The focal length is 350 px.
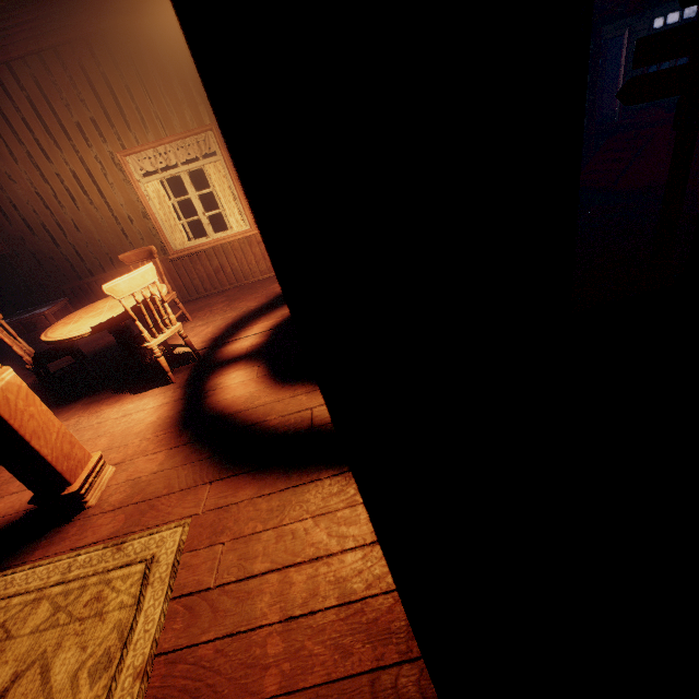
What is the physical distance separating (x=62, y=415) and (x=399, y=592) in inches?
182

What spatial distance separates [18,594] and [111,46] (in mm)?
6290

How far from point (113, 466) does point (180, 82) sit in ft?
17.3

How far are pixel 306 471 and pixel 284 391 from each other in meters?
1.01

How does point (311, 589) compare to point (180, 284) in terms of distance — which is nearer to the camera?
point (311, 589)

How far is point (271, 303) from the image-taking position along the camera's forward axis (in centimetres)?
527

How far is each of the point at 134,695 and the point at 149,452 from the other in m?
1.74

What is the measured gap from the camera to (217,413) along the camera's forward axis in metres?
3.18

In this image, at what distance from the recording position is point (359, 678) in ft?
4.52

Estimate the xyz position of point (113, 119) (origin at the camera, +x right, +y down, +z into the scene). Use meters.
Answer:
(-3.46, -3.37, 5.12)

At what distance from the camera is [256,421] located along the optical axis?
2.94 m

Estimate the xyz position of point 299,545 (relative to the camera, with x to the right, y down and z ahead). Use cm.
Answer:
(-27, 107, 191)

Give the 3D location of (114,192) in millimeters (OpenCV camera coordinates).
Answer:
(-3751, -2498, 5570)

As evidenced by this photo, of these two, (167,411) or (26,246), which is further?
(26,246)

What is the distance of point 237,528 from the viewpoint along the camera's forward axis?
210 centimetres

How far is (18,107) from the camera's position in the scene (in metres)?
4.93

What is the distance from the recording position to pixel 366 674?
1384 mm

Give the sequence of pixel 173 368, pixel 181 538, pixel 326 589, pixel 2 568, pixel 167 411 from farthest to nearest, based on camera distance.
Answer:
1. pixel 173 368
2. pixel 167 411
3. pixel 2 568
4. pixel 181 538
5. pixel 326 589

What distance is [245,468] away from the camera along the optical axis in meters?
2.51

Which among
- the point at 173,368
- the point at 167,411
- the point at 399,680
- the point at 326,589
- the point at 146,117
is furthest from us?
the point at 146,117

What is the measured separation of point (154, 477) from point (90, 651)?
111 centimetres

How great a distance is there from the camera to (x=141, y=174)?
18.1 ft

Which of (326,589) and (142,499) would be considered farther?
(142,499)
